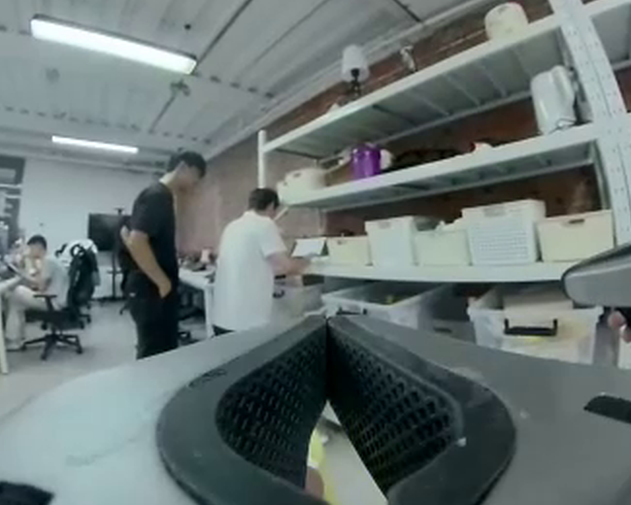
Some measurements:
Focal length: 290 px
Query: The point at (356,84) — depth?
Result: I'd say 1.44 metres.
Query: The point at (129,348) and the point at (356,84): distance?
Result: That's roughly 3.51 metres.
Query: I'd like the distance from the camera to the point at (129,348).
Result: Looks like 3.08 metres.
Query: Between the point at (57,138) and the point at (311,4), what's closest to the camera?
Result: The point at (311,4), it seems.
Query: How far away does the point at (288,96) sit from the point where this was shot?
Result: Approximately 2.82 metres.
